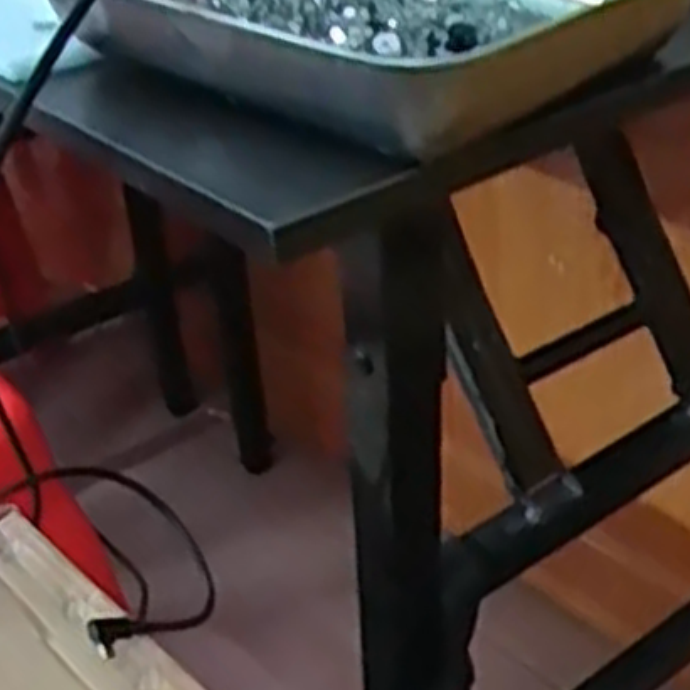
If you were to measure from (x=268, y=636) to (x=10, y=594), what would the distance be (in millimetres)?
674

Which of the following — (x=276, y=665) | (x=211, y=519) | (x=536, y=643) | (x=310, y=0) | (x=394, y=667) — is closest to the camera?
(x=310, y=0)

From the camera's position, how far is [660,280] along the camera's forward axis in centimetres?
70.3

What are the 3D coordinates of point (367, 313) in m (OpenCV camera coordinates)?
(0.009, -0.012, 0.501)

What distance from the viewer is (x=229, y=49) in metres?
0.478

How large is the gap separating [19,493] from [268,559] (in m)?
0.712

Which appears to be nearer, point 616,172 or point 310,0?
point 310,0

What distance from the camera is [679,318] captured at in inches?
28.08

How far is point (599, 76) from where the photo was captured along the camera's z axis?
49.8 cm

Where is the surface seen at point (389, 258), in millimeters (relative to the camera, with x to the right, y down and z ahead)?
(17, -33, 480)

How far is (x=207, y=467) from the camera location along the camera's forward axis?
1.547 meters

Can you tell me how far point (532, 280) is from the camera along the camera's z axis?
113.3 centimetres

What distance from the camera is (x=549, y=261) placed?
1136 mm

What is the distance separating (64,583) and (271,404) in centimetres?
85.2

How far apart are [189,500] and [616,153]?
0.943 metres

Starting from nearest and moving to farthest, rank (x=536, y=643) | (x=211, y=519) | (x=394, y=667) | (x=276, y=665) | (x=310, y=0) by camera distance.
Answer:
(x=310, y=0) → (x=394, y=667) → (x=536, y=643) → (x=276, y=665) → (x=211, y=519)

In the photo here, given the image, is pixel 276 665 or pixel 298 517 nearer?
pixel 276 665

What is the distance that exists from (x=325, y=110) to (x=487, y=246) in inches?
25.68

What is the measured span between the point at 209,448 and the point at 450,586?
1006 millimetres

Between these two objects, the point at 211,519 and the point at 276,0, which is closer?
the point at 276,0

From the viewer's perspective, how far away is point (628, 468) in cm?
69.0

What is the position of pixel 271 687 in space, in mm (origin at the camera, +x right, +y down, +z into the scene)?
(-75, 350, 1261)

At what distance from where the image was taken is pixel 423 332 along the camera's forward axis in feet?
1.686
